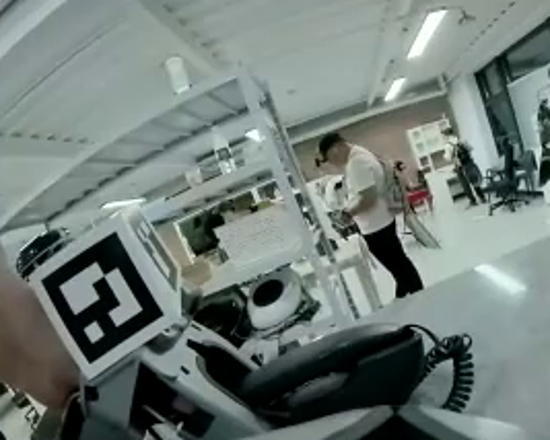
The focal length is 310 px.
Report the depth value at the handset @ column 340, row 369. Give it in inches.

7.9 inches.

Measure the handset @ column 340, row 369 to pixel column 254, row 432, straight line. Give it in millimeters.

70 millimeters.

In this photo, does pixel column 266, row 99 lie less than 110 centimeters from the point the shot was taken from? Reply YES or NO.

NO.

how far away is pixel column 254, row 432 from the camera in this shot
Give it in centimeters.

17.5 centimeters.

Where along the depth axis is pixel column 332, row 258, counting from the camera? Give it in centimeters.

192.7 centimeters.

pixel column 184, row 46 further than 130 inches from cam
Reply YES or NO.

NO.

